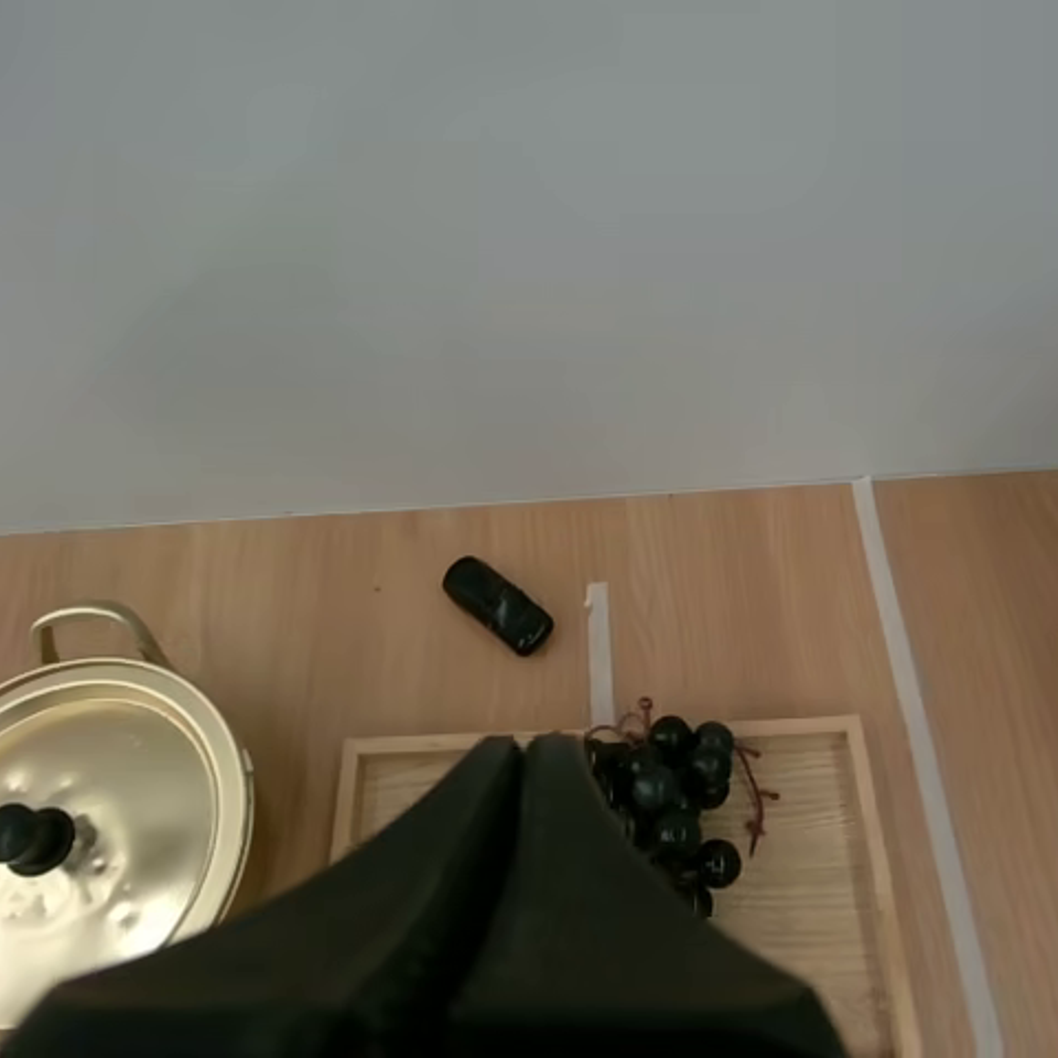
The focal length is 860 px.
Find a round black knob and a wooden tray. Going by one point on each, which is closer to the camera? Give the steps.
Round black knob: pixel (29, 838), depth ≈ 34.5 cm
Wooden tray: pixel (807, 904), depth ≈ 40.6 cm
Depths: 34.5 < 40.6
Answer: round black knob
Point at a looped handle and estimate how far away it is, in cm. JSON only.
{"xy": [42, 640], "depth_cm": 40.9}
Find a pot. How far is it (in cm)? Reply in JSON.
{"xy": [82, 794], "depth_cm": 37.8}
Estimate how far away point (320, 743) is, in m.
0.462
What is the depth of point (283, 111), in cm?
28.9
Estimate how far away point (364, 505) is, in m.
0.530
